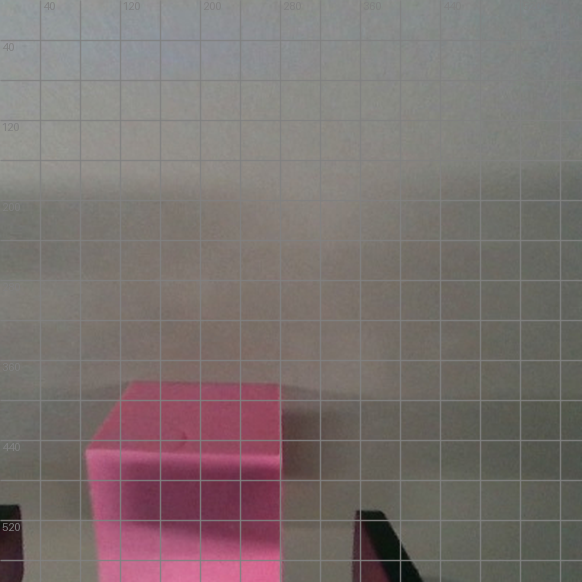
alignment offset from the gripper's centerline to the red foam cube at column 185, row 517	Left: 0.1 centimeters; up: 0.5 centimeters
